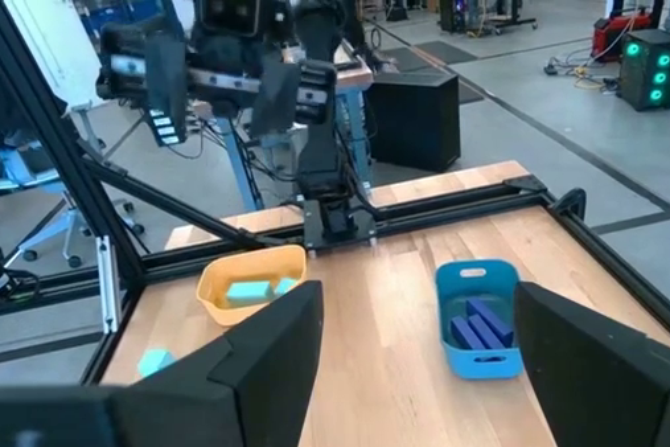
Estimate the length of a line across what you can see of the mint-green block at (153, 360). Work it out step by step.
True size ≈ 4.4 cm
Edge pixels: (137, 368), (168, 353)
Size in the image = √((168 - 137)² + (368 - 353)²) = 34 px
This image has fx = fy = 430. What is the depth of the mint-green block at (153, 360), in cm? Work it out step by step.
Depth = focal length · true size / size in the image = 430 · 4.4 / 34 = 55.6 cm
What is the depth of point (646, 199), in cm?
223.8
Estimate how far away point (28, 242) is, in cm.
255.2
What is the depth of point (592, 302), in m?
0.56
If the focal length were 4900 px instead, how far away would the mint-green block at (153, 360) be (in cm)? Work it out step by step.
Depth = focal length · true size / size in the image = 4900 · 4.4 / 34 = 634.1 cm
